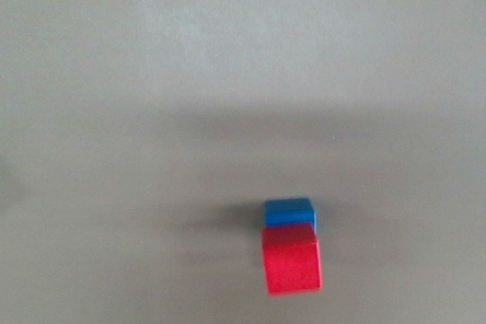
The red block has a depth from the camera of 37 cm.
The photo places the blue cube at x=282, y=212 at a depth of 42 cm.
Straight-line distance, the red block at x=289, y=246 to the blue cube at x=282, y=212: 5 cm.
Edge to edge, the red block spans 5 cm.
